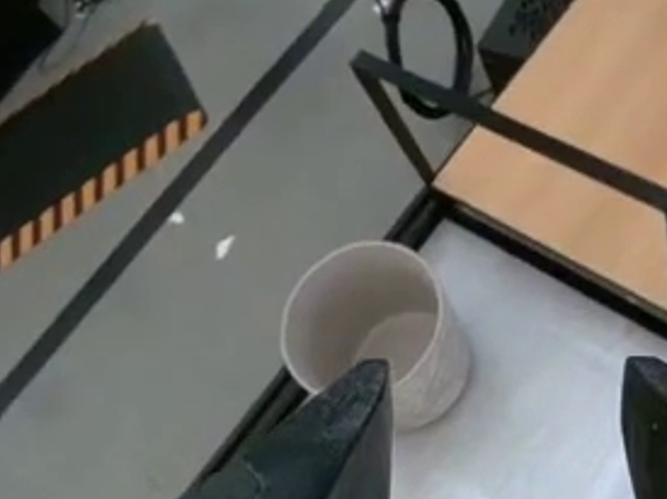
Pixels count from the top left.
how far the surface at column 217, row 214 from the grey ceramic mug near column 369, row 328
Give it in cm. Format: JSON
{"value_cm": 136}
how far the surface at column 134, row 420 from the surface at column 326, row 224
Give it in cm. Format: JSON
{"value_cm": 57}
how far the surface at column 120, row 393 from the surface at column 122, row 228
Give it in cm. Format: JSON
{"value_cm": 43}
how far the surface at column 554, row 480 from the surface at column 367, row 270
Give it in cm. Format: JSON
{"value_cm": 17}
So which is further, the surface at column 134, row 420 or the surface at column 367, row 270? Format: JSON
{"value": "surface at column 134, row 420"}
